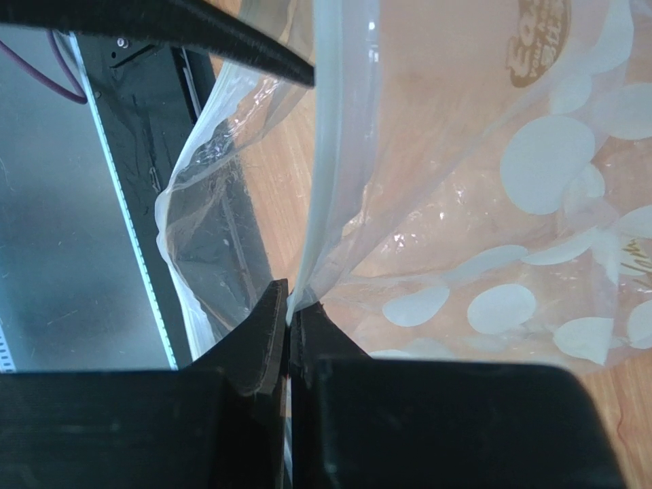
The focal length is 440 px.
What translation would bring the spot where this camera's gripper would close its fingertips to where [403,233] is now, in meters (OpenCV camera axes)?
(0.071, -0.025, 0.188)

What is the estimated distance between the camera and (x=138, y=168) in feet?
1.488

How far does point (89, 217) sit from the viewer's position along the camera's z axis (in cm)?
50.3

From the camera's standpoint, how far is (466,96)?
0.292 meters

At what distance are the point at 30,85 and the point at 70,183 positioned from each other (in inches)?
5.07

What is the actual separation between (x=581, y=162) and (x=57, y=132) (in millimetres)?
533

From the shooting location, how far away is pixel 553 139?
29.0cm

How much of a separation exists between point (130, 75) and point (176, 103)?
0.215 ft

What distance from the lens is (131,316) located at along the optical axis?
1.659ft

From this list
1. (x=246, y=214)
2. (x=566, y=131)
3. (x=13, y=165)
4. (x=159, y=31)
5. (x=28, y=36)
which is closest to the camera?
(x=159, y=31)

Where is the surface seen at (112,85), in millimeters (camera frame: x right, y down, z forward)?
(-226, -169, 443)

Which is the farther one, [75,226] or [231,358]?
[75,226]

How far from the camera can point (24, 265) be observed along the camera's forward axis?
580 millimetres

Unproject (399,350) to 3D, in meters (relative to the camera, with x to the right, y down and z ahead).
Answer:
(0.060, 0.088, 0.372)

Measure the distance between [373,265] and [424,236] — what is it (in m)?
0.046

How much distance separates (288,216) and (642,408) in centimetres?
30.0

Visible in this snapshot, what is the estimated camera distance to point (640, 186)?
0.955ft

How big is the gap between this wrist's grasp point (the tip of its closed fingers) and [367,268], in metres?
0.210

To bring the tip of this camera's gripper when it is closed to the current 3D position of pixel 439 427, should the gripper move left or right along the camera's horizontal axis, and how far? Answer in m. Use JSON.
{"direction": "right", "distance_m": 0.022}

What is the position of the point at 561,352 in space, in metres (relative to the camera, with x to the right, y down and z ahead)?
(0.169, 0.078, 0.331)

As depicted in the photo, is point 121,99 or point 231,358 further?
point 121,99

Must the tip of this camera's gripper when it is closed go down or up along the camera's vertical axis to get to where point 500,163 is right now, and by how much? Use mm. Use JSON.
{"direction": "up", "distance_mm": 71}

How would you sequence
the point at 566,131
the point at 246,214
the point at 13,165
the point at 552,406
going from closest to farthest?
the point at 552,406 < the point at 566,131 < the point at 246,214 < the point at 13,165

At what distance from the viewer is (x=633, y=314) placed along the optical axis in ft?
1.009

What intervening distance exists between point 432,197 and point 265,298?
0.727 ft

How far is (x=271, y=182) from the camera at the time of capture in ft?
1.312
